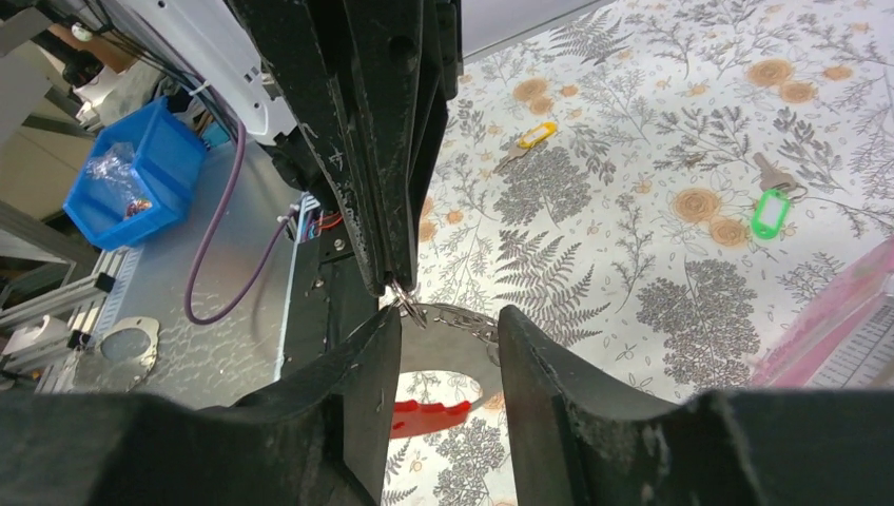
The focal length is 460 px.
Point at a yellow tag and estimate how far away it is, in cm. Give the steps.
Location: (544, 131)
Endpoints: (520, 145), (555, 123)
Span in the image = sqrt((555 - 520)**2 + (145 - 123)**2) = 41 px
Real span ~ 5.0 cm
Distance = focal length * real span / span in the image = 460 * 5.0 / 41 = 56.1 cm
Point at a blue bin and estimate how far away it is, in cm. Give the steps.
Location: (169, 148)
Endpoints: (78, 226), (194, 134)
Span in the image = sqrt((194 - 78)**2 + (226 - 134)**2) = 148 px
Real span ~ 24.6 cm
Distance = focal length * real span / span in the image = 460 * 24.6 / 148 = 76.5 cm
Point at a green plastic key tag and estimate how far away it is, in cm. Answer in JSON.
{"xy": [774, 205], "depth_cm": 38.5}
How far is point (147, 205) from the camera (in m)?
0.750
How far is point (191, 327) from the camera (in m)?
0.612
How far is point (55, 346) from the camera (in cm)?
69.1
